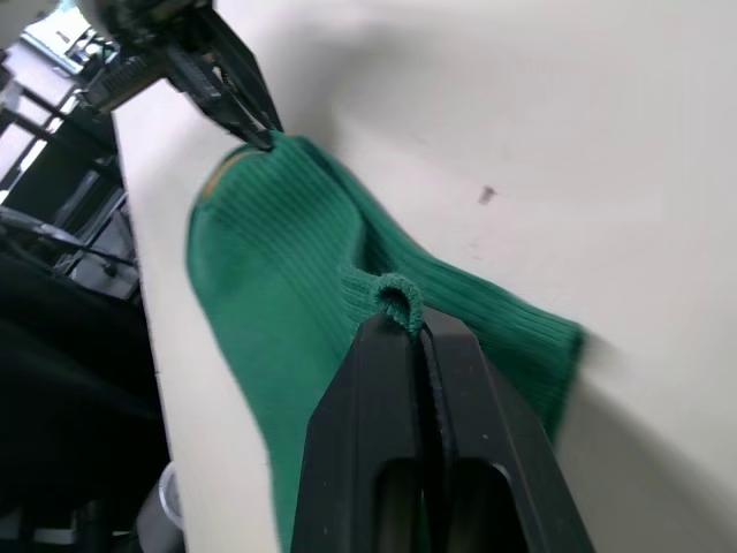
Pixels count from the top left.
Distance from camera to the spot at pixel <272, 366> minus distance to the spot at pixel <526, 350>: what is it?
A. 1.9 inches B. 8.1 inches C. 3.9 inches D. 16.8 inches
A
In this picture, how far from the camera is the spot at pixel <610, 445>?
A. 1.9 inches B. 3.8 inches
B
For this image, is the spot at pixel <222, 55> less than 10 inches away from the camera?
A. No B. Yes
B
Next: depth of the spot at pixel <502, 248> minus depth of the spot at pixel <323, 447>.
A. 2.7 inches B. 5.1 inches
A
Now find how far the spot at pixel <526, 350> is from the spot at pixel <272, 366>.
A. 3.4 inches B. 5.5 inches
A
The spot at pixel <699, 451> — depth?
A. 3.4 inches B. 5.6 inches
A
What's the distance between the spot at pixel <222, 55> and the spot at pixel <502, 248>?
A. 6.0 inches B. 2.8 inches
A
